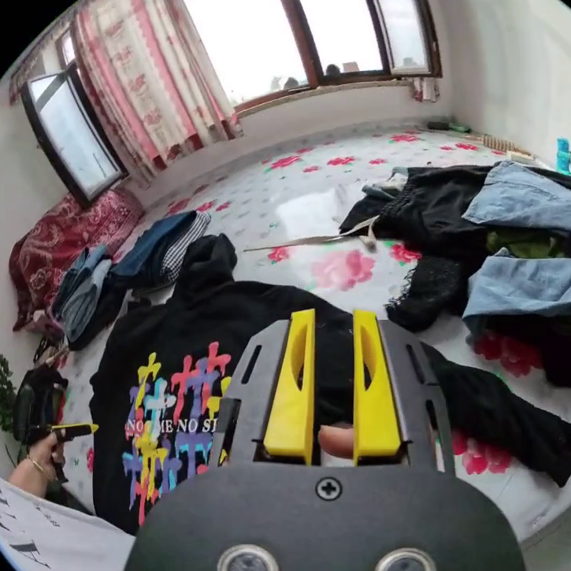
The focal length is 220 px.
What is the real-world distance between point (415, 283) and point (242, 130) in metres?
1.936

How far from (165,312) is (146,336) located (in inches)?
4.06

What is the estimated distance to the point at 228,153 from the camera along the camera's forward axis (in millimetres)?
1863

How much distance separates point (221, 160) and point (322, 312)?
202.4cm

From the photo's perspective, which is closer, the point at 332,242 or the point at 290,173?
the point at 332,242

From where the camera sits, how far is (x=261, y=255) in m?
0.767

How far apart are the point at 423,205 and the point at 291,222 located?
488mm

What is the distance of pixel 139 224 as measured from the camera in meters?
1.957

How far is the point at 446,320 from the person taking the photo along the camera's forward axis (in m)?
0.392

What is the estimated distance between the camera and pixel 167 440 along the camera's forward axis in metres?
0.396

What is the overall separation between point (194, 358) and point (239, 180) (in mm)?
1395

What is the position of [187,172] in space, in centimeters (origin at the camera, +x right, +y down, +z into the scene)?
(-97.3, -111.2, 195.5)

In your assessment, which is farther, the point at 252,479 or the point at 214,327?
the point at 214,327

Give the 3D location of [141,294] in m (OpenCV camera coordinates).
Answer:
(-0.668, 0.023, 0.915)

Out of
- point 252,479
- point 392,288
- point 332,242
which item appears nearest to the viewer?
point 252,479

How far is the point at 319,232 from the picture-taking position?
2.459 ft

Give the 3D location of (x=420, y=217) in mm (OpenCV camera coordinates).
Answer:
(356, -195, 513)

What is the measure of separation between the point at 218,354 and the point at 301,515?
508 millimetres

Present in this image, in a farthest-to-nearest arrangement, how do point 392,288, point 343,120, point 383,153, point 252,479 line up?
point 343,120
point 383,153
point 392,288
point 252,479

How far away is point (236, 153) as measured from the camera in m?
1.883

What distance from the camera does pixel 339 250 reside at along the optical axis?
65.3cm

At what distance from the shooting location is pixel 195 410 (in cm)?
42.1

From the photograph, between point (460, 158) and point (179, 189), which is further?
point (179, 189)
